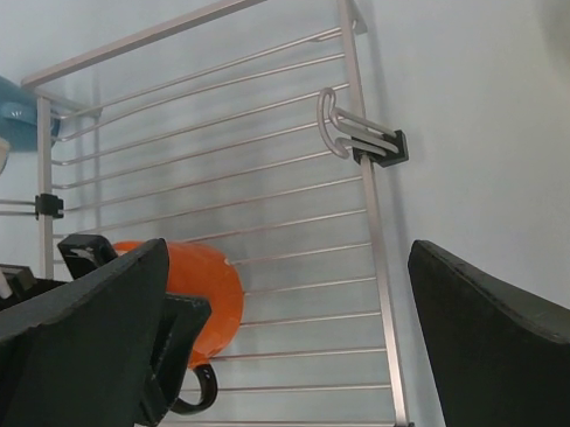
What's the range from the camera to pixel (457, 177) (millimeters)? 334 millimeters
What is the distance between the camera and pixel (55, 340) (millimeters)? 82 millimeters
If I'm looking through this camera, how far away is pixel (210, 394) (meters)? 0.325 meters
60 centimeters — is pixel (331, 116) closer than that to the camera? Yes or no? Yes
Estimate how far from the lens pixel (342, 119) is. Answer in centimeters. 27.0 centimeters
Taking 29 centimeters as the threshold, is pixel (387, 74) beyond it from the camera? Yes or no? Yes
